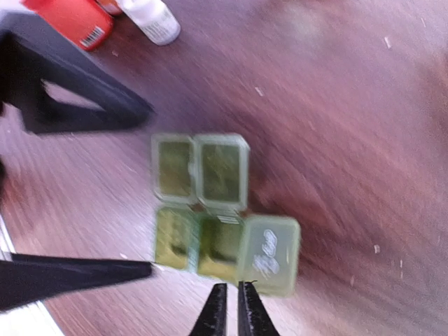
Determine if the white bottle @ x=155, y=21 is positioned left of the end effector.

yep

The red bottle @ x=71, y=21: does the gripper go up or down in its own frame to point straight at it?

up

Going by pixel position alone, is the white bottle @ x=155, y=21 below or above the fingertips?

above

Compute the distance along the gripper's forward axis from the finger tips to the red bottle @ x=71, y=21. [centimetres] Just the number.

15.8

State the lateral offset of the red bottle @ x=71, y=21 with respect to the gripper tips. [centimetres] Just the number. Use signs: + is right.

-16.3

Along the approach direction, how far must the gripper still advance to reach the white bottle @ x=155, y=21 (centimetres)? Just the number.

13.6

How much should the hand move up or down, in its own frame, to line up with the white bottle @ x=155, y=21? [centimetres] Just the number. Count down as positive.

-13.0

